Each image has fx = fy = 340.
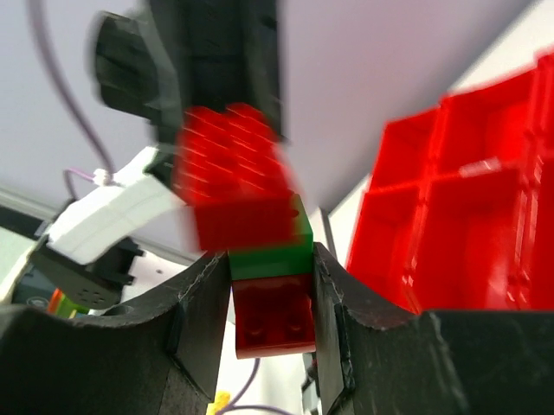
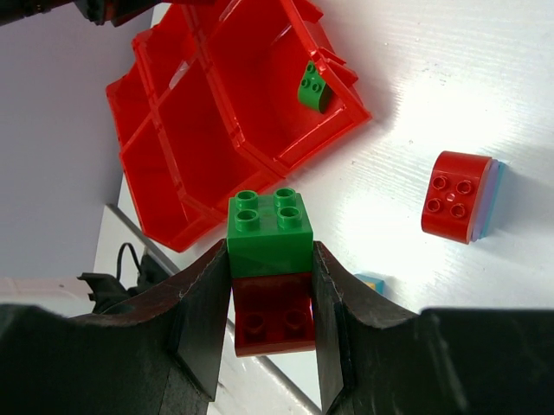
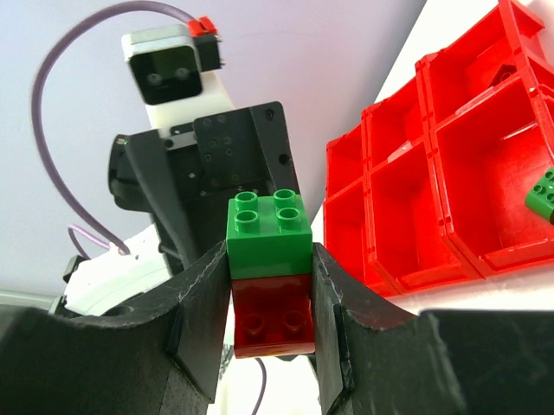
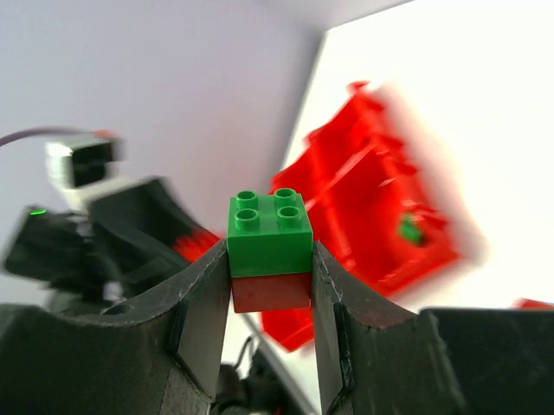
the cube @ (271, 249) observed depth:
12.8 centimeters
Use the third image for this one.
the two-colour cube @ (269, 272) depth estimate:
12.9 centimeters
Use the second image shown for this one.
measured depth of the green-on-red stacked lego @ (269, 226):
13.0 centimeters
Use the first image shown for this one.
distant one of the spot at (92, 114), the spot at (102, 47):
the spot at (92, 114)
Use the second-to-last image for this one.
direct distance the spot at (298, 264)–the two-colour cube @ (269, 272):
1.1 centimeters
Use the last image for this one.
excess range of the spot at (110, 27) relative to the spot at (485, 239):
25.5 centimeters
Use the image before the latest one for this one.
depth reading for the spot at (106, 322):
6.0 centimeters
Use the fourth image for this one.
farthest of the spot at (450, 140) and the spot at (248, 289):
the spot at (450, 140)
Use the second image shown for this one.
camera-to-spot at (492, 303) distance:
28.2 centimeters
